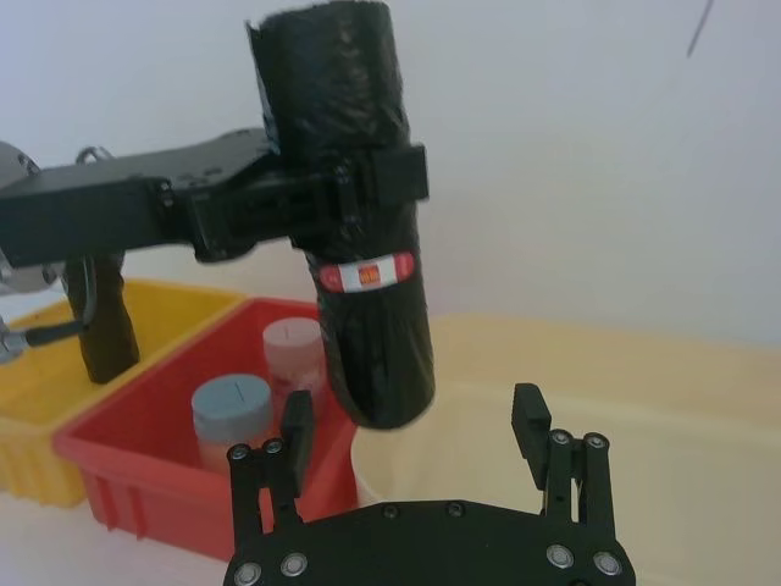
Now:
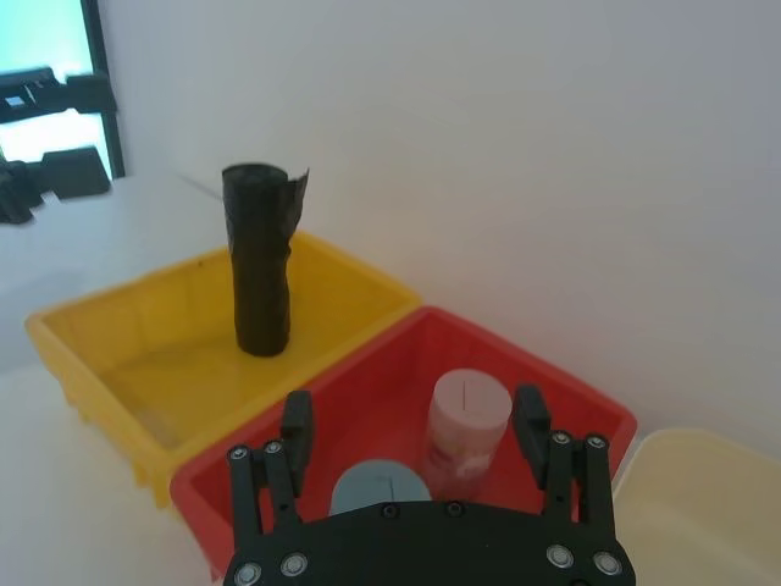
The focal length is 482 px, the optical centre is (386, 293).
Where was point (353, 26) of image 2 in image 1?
[139, 95]
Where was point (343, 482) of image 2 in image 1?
[199, 394]
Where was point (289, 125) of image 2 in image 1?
hidden
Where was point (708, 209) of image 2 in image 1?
hidden
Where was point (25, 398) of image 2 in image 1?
out of view
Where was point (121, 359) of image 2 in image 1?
out of view
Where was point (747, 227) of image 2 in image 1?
[436, 174]
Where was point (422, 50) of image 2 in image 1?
[199, 104]
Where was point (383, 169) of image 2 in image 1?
hidden
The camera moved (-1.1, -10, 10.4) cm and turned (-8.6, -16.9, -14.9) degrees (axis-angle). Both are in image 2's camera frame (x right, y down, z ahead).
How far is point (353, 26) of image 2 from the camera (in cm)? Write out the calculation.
Match in image 1: (139, 95)
Lens distortion: small
Corrected for the turn = (139, 95) rotated by (8.6, 16.9, 14.9) degrees = (351, -14)
Shift in y = -14 - 26 = -40 px
Pixels from centre = -14 - 293 = -307 px
Depth = (focal length * move down - pixels from centre * move ahead) / shift = (482 * (-10) - (-307) * 10.4) / (-40) = (-4820 - (-3192.8)) / (-40) = -1627.2 / (-40) = 40.7 cm
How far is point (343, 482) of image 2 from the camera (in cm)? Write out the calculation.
Match in image 1: (199, 394)
Lens distortion: small
Corrected for the turn = (199, 394) rotated by (8.6, 16.9, 14.9) degrees = (341, 287)
Shift in y = 287 - 482 = -195 px
Pixels from centre = 287 - 293 = -6 px
Depth = (focal length * move down - pixels from centre * move ahead) / shift = (482 * (-10) - (-6) * 10.4) / (-195) = (-4820 - (-62.4)) / (-195) = -4757.6 / (-195) = 24.4 cm
